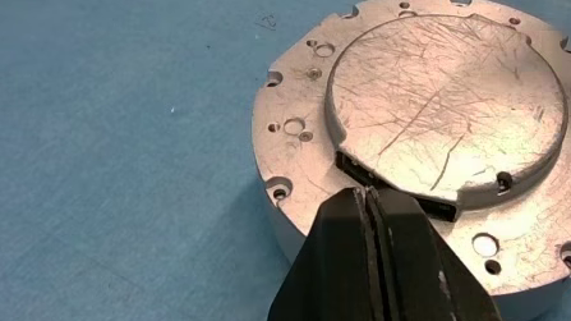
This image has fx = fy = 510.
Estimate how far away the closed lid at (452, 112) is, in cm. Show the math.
Actual size ~ 5.5 cm
Endpoints: (339, 60), (553, 159)
Size in pixels = sqrt((553 - 339)**2 + (159 - 60)**2) = 236 px
Depth = focal length * actual size / size in pixels = 510 * 5.5 / 236 = 11.9 cm
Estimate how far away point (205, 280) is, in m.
0.144
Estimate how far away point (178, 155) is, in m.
0.174
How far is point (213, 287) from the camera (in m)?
0.143
